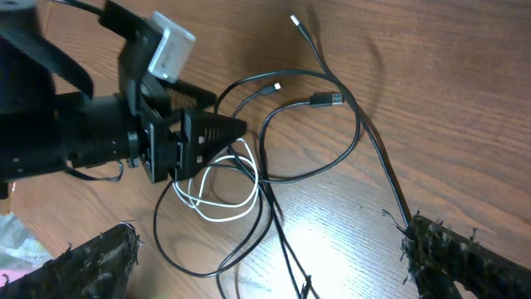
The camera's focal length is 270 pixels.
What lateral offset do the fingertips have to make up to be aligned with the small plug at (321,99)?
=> It comes to 0.071 m to the right.
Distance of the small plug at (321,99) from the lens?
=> 0.334 m.
